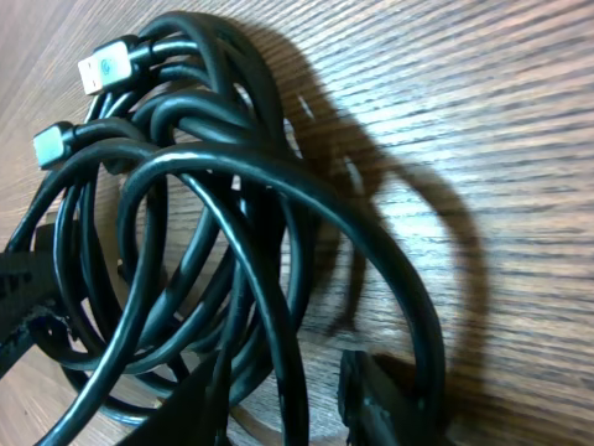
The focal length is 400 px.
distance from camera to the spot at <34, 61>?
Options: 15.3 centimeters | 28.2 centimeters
28.2 centimeters

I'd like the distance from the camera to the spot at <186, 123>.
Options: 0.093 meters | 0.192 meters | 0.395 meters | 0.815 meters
0.093 meters

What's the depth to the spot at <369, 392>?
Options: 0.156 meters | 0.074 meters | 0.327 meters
0.074 meters

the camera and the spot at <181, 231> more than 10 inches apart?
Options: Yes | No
No

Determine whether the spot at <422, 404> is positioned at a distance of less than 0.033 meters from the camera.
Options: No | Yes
No

